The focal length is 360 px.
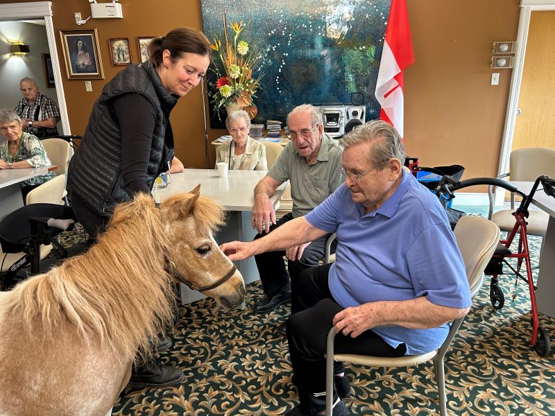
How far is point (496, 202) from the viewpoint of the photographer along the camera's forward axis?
4500 mm

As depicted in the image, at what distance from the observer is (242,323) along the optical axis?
235cm

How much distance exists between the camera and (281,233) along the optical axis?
1670 millimetres

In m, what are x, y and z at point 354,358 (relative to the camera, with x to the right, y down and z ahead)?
(0.28, 0.54, 1.29)

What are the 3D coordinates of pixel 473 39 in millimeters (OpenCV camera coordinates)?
(2248, -1930, 4164)

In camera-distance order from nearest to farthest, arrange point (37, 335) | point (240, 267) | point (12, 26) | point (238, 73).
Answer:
1. point (37, 335)
2. point (240, 267)
3. point (238, 73)
4. point (12, 26)

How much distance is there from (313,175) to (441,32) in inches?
125

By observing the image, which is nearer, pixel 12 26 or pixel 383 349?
pixel 383 349

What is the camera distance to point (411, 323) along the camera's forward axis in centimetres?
117

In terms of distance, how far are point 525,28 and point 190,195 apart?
182 inches

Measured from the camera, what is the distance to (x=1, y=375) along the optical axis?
89cm

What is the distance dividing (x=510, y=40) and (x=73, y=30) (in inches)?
207

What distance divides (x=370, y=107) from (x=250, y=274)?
2.80 metres

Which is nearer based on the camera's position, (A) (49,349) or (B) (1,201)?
(A) (49,349)

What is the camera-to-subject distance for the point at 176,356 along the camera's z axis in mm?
2066

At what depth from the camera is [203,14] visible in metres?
4.42

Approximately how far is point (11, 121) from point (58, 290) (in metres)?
2.98

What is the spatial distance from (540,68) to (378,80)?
6.70 feet

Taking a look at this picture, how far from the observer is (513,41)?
4.08m

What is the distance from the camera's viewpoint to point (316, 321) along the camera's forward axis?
1364 mm

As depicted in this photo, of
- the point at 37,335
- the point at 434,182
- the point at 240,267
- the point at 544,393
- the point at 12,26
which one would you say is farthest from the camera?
the point at 12,26

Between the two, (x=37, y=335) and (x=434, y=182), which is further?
(x=434, y=182)

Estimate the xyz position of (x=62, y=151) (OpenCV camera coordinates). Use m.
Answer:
(-2.23, -0.59, 3.76)
